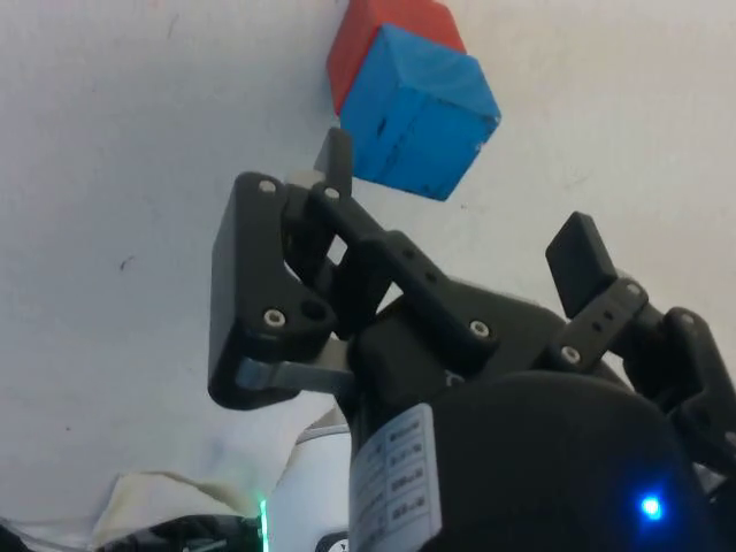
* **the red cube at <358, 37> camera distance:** 32 cm
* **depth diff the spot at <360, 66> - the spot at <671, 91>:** -9 cm
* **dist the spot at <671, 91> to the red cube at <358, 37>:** 20 cm
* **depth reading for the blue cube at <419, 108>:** 28 cm
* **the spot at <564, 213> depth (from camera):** 47 cm
